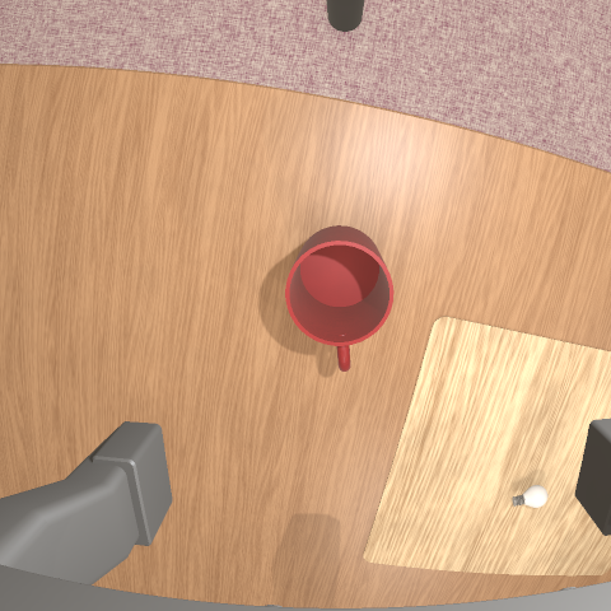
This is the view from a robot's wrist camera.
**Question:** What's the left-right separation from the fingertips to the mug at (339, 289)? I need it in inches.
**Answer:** Left: 0.4 in

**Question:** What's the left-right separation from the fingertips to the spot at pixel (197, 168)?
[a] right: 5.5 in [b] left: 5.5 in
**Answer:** [b]

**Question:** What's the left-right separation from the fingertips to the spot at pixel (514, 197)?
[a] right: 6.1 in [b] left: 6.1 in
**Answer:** [a]

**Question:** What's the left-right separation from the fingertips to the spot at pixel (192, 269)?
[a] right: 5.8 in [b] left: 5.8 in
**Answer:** [b]

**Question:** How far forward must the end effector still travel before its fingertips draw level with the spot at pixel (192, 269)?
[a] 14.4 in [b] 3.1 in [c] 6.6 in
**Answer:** [a]

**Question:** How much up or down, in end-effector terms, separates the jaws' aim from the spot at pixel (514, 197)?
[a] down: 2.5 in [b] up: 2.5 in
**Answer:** [b]

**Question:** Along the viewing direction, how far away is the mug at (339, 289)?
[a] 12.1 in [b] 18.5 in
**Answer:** [b]

